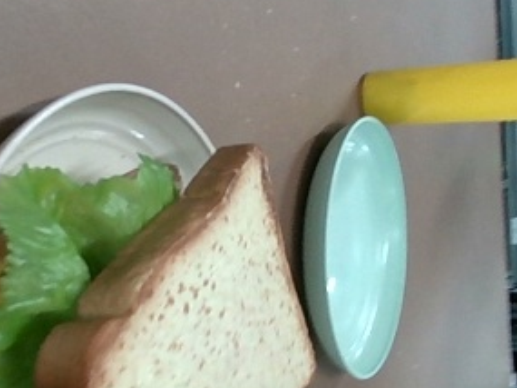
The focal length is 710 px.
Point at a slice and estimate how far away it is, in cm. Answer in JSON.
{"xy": [171, 381], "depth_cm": 22.7}
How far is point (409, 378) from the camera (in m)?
0.782
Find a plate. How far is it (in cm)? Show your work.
Location: (358, 214)
Edges: (354, 124), (354, 376)
Span in the image = 376 - 124 = 252 px
True span ≈ 19.5 cm
Distance = focal length × true span / span in the image = 710 × 19.5 / 252 = 54.9 cm
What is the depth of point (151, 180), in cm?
26.1
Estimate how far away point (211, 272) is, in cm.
24.9
